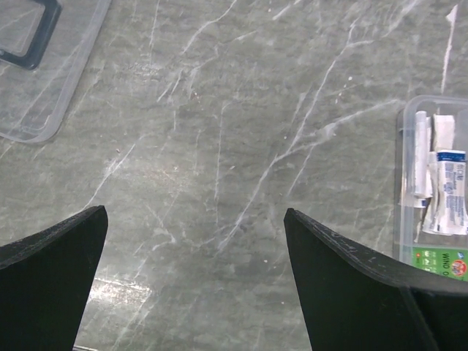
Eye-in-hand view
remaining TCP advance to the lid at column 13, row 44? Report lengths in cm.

The lid at column 13, row 44: 22.2 centimetres.

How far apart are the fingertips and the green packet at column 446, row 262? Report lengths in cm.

Close to 28.7 centimetres.

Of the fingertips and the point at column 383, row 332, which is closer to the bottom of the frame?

The point at column 383, row 332 is closer to the bottom edge than the fingertips.

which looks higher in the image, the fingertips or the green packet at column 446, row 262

In the image, the fingertips appear higher than the green packet at column 446, row 262.

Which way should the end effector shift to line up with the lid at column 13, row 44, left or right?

Should be left.

